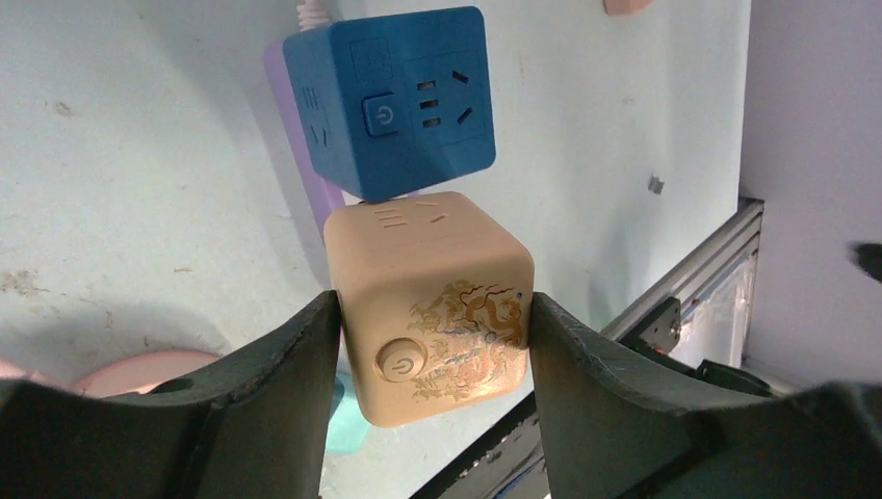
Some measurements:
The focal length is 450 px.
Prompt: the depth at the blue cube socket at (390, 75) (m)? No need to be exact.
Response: 0.15 metres

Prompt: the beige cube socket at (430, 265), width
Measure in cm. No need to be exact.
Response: 6 centimetres

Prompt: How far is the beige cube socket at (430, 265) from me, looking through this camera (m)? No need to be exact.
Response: 0.12 metres

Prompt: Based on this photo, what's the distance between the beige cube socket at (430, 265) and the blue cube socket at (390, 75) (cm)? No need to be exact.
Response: 7 centimetres

